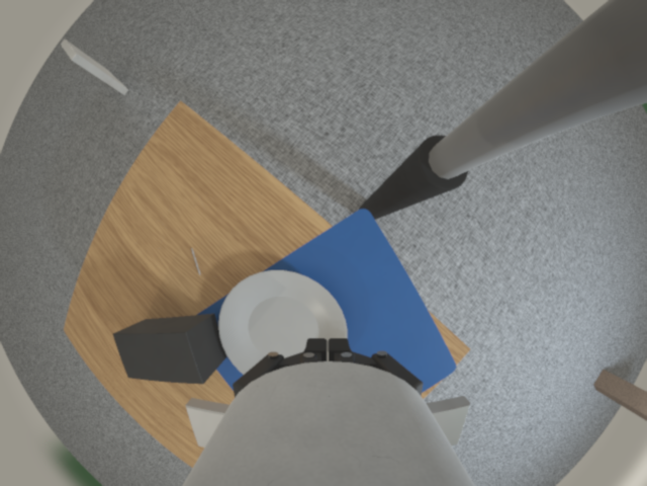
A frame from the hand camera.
Q: Left or right: which way must the jaws travel to line up with the box located at [172, 348]?
A: I'd say left.
Q: Compute the depth of the plate located at [277, 317] in camera coordinates. Report lengths in inches. No need to be exact.
A: About 15 inches.
Q: Is the point at [256, 305] less than 6 inches from the gripper's fingertips?
A: No
Q: Which way, and how far, should the hand shift sideways to be centered on the plate located at [277, 317]? Report lengths in inches. No need to be exact.
A: 3 inches to the left, approximately.
Q: Depth estimate for the box located at [172, 348], please. Report lengths in inches. No need to be exact.
A: Estimated at 11 inches.
Q: gripper-frame offset to the point at [273, 212]? Report lengths in inches. No need to be exact.
A: It needs 3 inches to the left, 4 inches up and 10 inches forward.
Q: How much do the fingers need to go left or right to get in line with the point at [164, 368]? Report lengths in inches. No need to be exact.
A: About 9 inches to the left.
